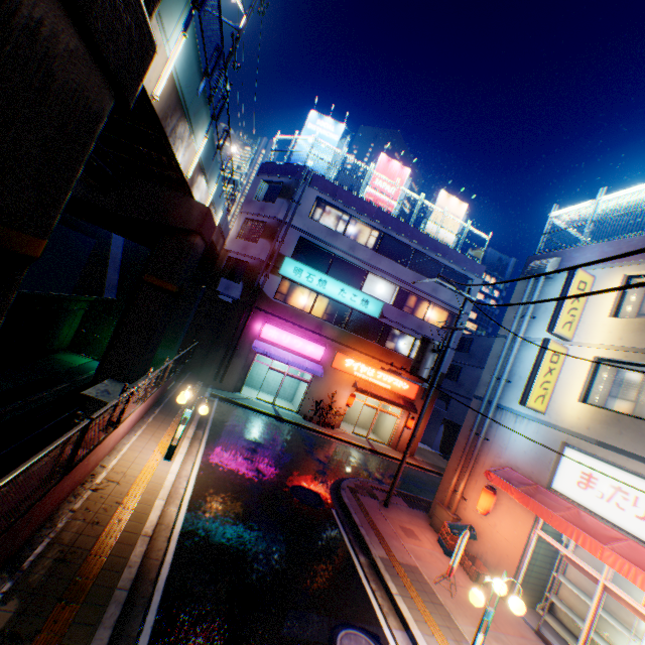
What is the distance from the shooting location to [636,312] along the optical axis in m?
11.0

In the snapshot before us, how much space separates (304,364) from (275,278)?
611 cm

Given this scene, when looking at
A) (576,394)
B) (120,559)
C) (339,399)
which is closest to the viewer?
(120,559)

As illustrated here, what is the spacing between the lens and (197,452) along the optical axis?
11.9 meters

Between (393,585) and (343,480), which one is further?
(343,480)

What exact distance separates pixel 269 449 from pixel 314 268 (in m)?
12.3

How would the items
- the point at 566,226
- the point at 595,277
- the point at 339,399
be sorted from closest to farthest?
the point at 595,277 → the point at 566,226 → the point at 339,399

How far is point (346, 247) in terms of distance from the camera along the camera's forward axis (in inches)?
891

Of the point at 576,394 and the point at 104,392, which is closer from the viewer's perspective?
the point at 576,394

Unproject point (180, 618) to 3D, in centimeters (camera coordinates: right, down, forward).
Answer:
(-254, 530, 578)

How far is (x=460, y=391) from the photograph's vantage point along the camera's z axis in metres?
30.2

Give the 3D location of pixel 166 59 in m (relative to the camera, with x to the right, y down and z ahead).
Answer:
(-3.93, -6.63, 8.14)

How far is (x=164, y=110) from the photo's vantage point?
29.9 feet

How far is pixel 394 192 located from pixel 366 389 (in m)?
15.3

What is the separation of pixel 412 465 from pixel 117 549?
20.1 m

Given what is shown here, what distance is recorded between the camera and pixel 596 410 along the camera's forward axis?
9961mm

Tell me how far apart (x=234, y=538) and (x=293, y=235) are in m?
17.6

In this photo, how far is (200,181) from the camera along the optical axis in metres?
15.2

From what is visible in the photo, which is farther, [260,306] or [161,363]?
[161,363]

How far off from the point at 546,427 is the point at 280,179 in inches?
804

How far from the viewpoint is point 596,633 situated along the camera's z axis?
30.5 ft

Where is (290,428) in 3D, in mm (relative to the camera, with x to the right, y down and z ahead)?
(-1910, 6398, 19406)

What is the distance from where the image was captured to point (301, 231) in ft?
71.7
